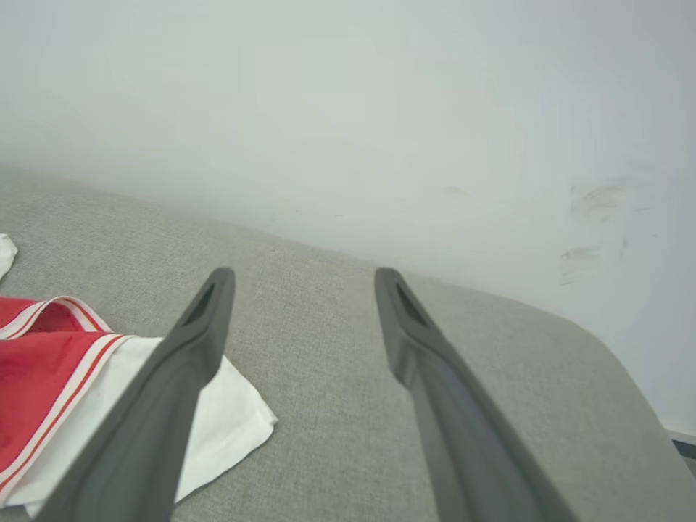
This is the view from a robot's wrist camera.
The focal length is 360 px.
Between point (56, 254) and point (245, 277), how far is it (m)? 0.188 metres
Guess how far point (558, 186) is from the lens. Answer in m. 0.534 metres
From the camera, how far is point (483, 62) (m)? 0.468 metres
